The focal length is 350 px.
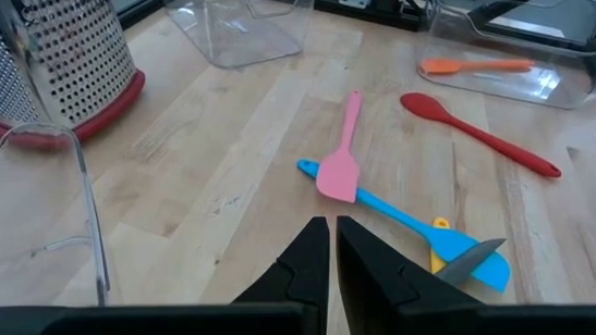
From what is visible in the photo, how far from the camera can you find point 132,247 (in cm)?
27.3

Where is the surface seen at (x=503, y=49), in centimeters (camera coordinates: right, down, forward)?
(35.2, -20.2, 60.0)

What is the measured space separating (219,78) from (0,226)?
28.0 cm

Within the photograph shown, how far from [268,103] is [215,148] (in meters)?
0.101

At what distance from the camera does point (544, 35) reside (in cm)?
59.9

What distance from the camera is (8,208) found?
0.286m

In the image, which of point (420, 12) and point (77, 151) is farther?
point (420, 12)

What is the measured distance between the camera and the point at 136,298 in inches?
9.65

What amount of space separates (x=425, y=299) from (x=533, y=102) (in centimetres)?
54.9

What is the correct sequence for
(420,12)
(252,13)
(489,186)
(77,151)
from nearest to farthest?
(77,151)
(489,186)
(252,13)
(420,12)

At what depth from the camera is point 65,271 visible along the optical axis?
9.98 inches

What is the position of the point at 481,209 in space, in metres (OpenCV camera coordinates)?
(0.177, 0.041, 0.340)

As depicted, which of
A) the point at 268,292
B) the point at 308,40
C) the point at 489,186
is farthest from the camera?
the point at 308,40

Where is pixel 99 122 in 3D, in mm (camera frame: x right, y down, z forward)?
(-196, -45, 345)

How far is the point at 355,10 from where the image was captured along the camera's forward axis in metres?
0.639

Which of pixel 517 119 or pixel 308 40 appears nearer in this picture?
pixel 517 119

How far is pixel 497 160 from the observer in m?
0.397

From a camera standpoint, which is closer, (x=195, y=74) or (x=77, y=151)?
(x=77, y=151)

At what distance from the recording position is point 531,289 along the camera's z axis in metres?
0.283

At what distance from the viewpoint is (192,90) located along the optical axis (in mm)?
432

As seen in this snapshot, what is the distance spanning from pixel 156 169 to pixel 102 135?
78 millimetres

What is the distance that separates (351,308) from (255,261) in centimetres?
19.7

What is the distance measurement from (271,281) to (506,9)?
0.663 m
